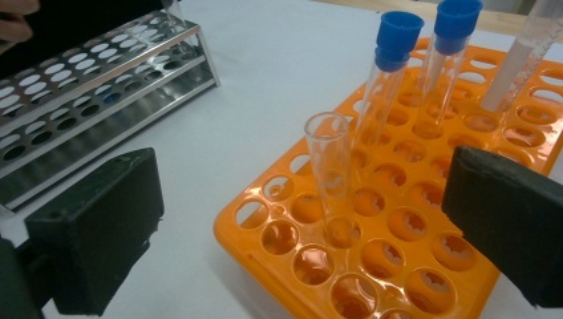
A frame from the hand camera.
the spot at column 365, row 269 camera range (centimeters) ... 13.2
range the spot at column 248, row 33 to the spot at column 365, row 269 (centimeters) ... 39.3
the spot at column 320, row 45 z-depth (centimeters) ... 37.4
